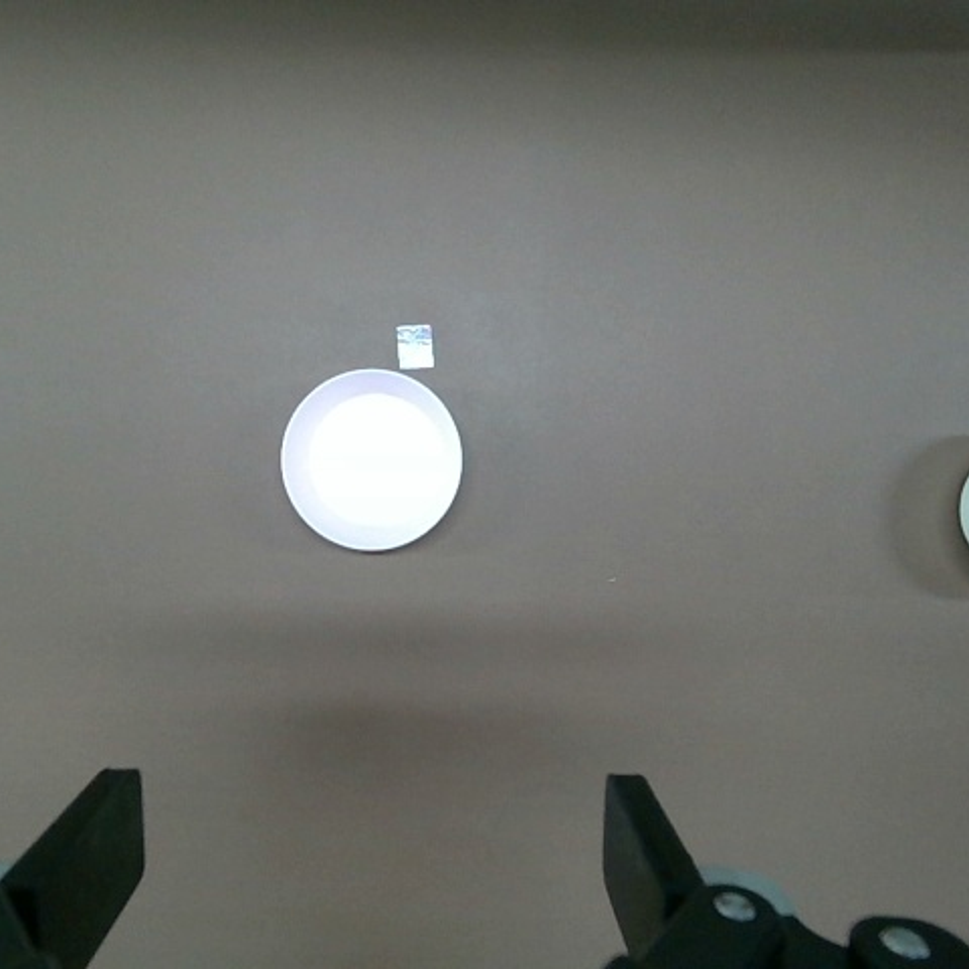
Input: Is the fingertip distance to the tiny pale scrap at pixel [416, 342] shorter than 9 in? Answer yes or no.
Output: no
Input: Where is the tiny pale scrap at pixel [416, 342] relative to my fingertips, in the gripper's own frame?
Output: right: 0.1 in, up: 5.3 in, forward: 15.9 in
